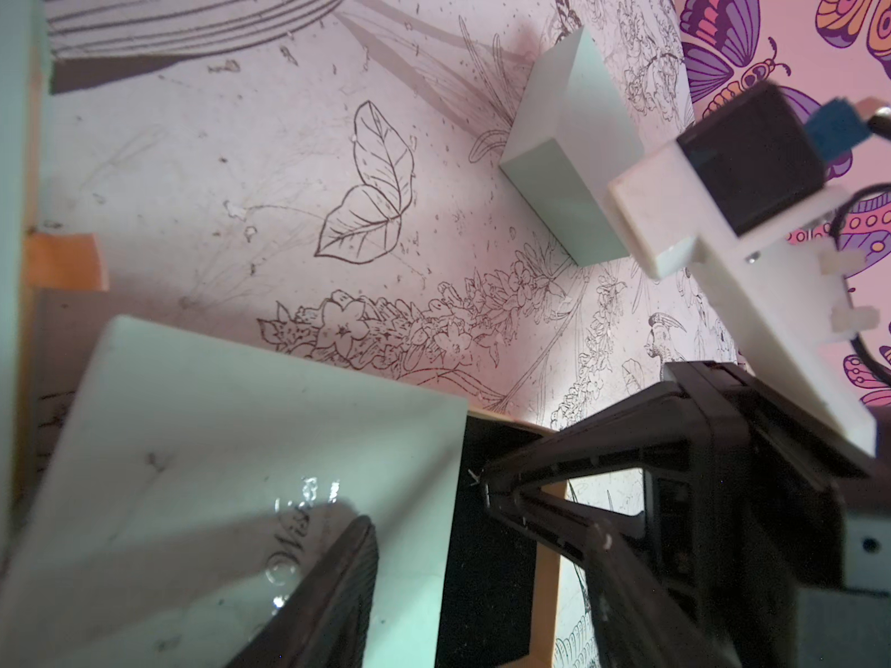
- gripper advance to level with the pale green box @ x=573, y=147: 14.9cm
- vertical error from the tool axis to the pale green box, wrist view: up by 7.9cm
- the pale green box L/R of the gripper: right
